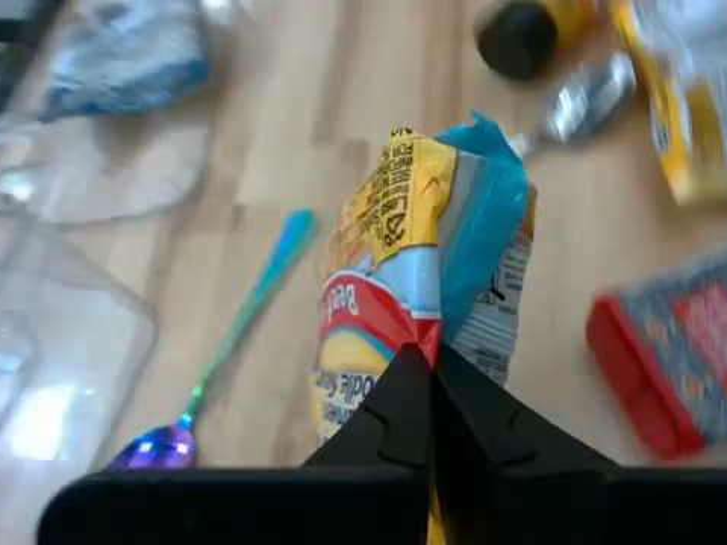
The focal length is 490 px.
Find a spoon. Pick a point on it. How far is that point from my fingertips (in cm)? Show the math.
Where the fingertips would meet: at (426, 362), depth ≈ 11.0 cm
Spoon: at (594, 93), depth ≈ 26.3 cm
Forward = object depth − fingertip depth = 26.3 − 11.0 = 15.3 cm
Right of the fingertips ≈ 10.5 cm
Down from the fingertips ≈ -11.8 cm
Total distance = √(forward² + right² + down²) = √(15.3² + 10.5² + (-11.8)²) = 22.0 cm
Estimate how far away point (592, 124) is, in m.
0.265
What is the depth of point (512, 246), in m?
0.118
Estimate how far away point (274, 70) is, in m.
0.373
